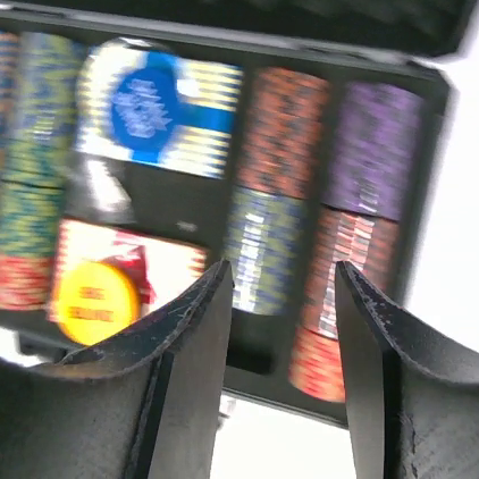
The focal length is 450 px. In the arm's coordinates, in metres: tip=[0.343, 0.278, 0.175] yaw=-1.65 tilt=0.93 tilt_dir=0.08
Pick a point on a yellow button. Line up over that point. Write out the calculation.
Yellow button: at (97, 300)
Going straight down, the gripper lands at: (323, 254)
Offset right in the image ≈ -0.129 m
Offset up in the image ≈ -0.027 m
Image right, in the arm's axes = (cos(yaw), sin(yaw)) = (cos(-1.65), sin(-1.65)) = (-0.079, -0.997)
Image up, in the arm's axes = (-sin(yaw), cos(yaw)) = (0.997, -0.079)
Move = offset right * image right + offset up * image up = -0.129 * (-0.079, -0.997) + (-0.027) * (0.997, -0.079) = (-0.017, 0.131) m
Target = tip + move = (0.343, 0.278) + (-0.017, 0.131) = (0.326, 0.409) m
Distance to move = sqrt((-0.017)^2 + 0.131^2) = 0.132 m
Already lined up (within 0.02 m)? 0.132 >= 0.02, so no
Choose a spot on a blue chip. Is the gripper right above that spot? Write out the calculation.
Blue chip: at (144, 101)
Going straight down, the gripper lands at: (323, 254)
Offset right in the image ≈ -0.098 m
Offset up in the image ≈ 0.085 m
Image right, in the arm's axes = (cos(yaw), sin(yaw)) = (cos(-1.65), sin(-1.65)) = (-0.079, -0.997)
Image up, in the arm's axes = (-sin(yaw), cos(yaw)) = (0.997, -0.079)
Move = offset right * image right + offset up * image up = -0.098 * (-0.079, -0.997) + 0.085 * (0.997, -0.079) = (0.092, 0.091) m
Target = tip + move = (0.343, 0.278) + (0.092, 0.091) = (0.435, 0.369) m
Distance to move = sqrt(0.092^2 + 0.091^2) = 0.129 m
Lined up (within 0.02 m)? 0.129 >= 0.02, so no
